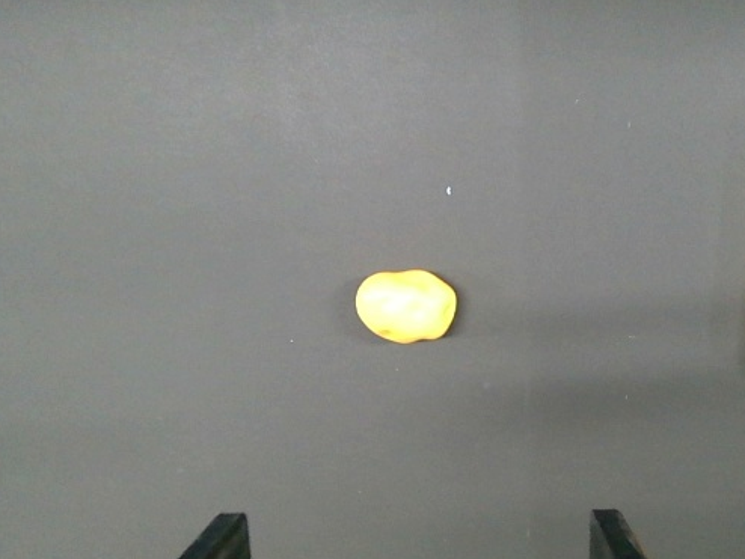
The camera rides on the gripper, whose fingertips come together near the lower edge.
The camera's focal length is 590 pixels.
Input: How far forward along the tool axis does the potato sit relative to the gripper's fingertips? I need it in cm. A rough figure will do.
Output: 37 centimeters
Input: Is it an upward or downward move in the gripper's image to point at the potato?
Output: up
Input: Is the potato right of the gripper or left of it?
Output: left
